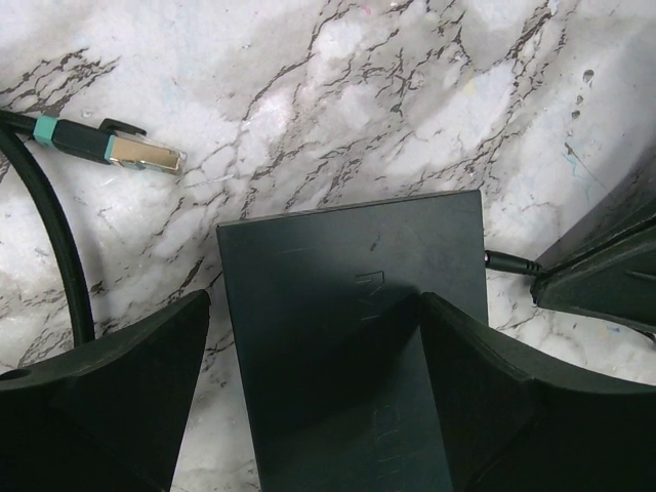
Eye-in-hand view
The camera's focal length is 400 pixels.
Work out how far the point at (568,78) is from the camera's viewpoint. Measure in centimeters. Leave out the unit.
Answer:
18.9
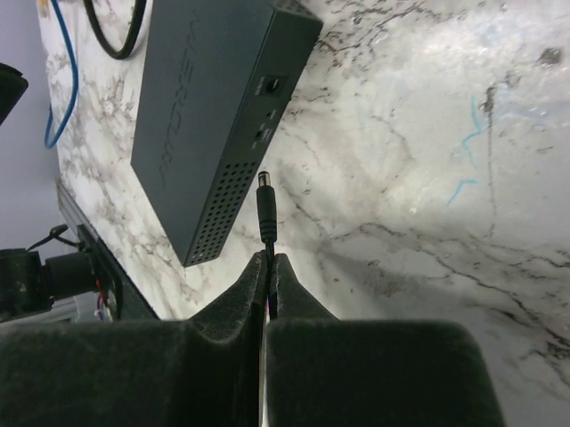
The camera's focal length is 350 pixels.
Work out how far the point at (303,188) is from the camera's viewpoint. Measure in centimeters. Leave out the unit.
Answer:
16.2
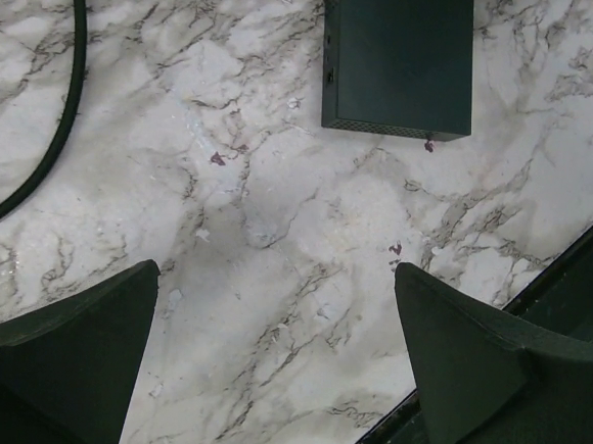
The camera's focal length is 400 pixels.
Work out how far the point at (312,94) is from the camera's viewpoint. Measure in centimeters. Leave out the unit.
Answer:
26.2
